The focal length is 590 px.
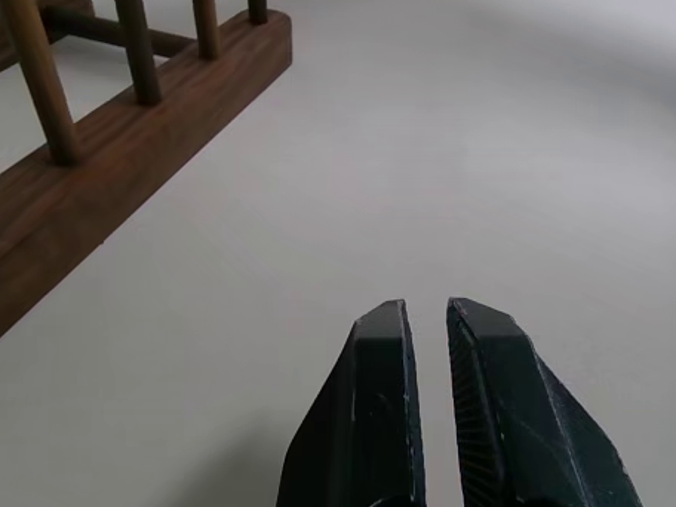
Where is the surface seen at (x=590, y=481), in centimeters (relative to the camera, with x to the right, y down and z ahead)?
(2.7, 2.4, 6.0)

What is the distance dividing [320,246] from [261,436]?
0.061m

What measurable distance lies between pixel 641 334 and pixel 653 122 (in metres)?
0.122

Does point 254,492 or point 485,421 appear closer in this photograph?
point 485,421

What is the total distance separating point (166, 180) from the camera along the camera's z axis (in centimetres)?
18.6

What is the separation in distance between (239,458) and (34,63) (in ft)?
0.332

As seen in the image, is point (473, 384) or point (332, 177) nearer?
point (473, 384)

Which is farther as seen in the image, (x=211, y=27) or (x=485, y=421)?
(x=211, y=27)

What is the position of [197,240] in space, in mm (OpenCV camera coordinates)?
(-39, -3, 167)

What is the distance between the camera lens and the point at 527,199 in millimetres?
187

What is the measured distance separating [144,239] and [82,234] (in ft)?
0.053

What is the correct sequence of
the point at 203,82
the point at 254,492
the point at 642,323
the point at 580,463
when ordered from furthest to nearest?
the point at 203,82 > the point at 642,323 > the point at 254,492 > the point at 580,463

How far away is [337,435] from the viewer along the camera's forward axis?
0.220ft

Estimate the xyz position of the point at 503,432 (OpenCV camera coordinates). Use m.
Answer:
(0.018, 0.020, 0.063)

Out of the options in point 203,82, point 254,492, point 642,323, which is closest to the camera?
point 254,492

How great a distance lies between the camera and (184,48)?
228 mm

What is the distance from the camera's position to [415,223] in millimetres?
175

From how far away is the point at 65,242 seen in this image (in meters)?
0.152

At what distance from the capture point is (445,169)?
7.72 inches

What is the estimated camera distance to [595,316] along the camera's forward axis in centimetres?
15.1

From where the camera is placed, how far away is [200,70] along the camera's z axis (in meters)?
0.204

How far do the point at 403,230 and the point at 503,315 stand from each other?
0.295 feet
